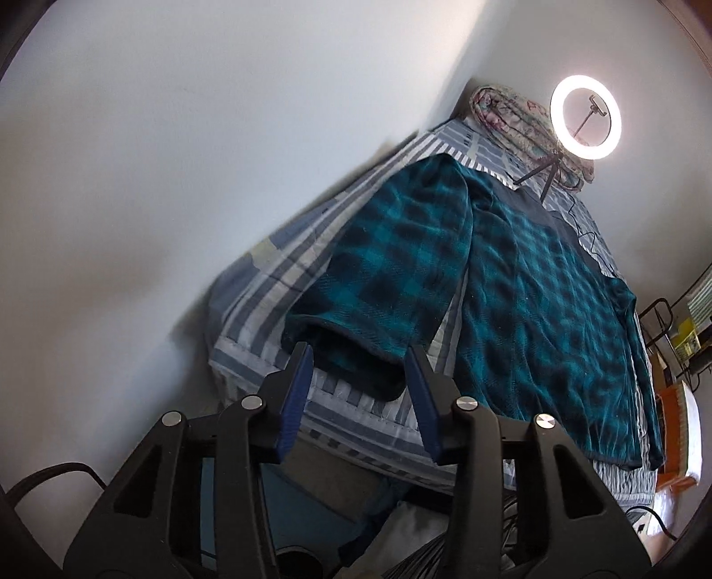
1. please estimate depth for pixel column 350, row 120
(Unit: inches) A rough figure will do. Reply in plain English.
From the look of it, pixel column 350, row 120 is 11 inches from the camera.
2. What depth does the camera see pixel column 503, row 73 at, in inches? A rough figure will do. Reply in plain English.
Seen from the camera, pixel column 503, row 73 lies at a depth of 43 inches.
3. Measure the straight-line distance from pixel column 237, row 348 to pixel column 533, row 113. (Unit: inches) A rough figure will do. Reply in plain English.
A string stretched from pixel column 237, row 348 to pixel column 533, row 113 would measure 55 inches.
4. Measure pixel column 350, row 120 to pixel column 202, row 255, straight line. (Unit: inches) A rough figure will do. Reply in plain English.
Measured in 3D, the distance from pixel column 350, row 120 to pixel column 202, row 255 is 9 inches.
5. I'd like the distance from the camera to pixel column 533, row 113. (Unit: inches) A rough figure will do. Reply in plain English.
From the lens, pixel column 533, row 113 is about 34 inches away.
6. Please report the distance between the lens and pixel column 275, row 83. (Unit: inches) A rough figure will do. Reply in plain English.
Pixel column 275, row 83 lies at roughly 6 inches from the camera.
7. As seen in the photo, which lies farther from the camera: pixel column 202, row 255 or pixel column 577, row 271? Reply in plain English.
Of pixel column 202, row 255 and pixel column 577, row 271, the camera is farther from pixel column 577, row 271.
